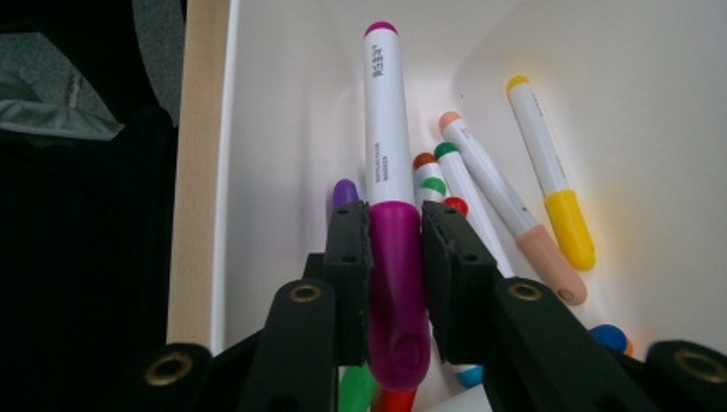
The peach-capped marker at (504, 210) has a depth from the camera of 21.6 centimeters.
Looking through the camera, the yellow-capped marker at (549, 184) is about 22.4 centimeters away.
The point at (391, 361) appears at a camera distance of 8.4 centimeters.
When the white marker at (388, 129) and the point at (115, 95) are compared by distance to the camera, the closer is the white marker at (388, 129).
